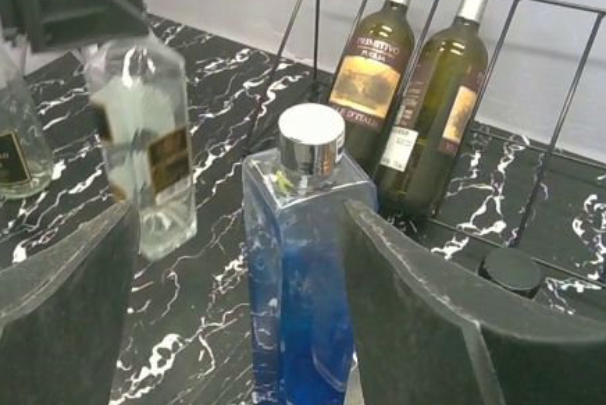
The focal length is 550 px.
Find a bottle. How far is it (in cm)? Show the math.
Location: (438, 105)
Edge pixels: (411, 77), (475, 100)
Apparent size = √((475 - 411)² + (100 - 77)²) = 68 px
True size ≈ 7.3 cm
Distance = focal length × true size / apparent size = 550 × 7.3 / 68 = 59.0 cm
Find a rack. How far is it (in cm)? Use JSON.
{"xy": [314, 86], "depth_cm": 86.0}
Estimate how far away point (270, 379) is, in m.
0.405
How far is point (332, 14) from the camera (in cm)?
84.4
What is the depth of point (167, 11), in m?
1.065
